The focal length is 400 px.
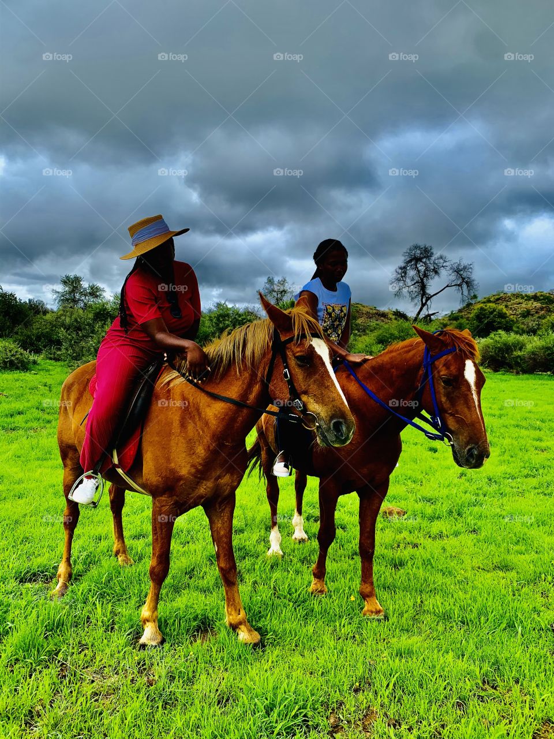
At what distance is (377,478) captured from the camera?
164 inches

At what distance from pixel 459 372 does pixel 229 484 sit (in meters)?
2.28

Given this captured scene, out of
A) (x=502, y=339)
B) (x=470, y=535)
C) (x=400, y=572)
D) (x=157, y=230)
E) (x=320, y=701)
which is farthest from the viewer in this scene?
(x=502, y=339)

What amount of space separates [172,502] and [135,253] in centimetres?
227

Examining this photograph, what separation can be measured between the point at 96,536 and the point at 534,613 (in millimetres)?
5488

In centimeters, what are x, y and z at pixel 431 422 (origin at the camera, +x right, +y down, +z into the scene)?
(149, 51, 387)

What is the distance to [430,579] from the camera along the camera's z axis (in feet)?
15.4

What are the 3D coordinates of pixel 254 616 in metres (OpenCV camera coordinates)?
(-0.22, 2.45, 3.98)

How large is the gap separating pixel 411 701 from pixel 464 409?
7.49ft

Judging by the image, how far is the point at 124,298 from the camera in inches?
153

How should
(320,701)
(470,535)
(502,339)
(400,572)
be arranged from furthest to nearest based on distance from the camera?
(502,339) → (470,535) → (400,572) → (320,701)

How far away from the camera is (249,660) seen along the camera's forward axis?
11.1ft

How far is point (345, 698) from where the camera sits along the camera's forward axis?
298cm

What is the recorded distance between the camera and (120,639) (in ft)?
11.6

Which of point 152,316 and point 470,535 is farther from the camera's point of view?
point 470,535

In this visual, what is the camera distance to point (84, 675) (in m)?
3.18

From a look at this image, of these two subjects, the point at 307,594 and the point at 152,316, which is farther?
the point at 307,594

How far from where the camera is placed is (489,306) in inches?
1678

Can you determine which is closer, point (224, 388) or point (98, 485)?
point (224, 388)

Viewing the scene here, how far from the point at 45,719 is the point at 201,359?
8.97 ft

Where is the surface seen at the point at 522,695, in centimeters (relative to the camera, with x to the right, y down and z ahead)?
(186, 247, 305)

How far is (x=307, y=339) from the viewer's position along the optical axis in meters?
2.99

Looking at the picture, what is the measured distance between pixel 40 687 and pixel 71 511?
2.10 metres
